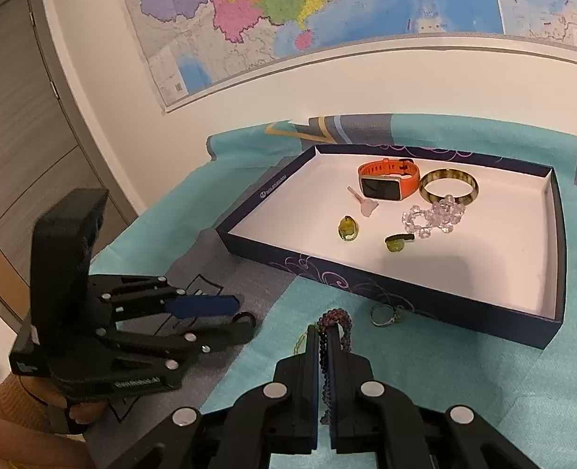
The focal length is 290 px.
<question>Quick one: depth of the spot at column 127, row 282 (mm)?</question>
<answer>Approximately 217 millimetres.</answer>
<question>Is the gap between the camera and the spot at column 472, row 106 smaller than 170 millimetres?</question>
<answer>No.</answer>
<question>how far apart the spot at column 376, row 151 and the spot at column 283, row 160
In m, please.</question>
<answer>Approximately 0.168 metres.</answer>
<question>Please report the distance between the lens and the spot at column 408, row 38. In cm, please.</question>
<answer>Approximately 27.9 centimetres.</answer>
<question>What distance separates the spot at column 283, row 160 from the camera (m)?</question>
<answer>Approximately 0.449 metres.</answer>
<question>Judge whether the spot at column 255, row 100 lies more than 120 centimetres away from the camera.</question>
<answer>No.</answer>
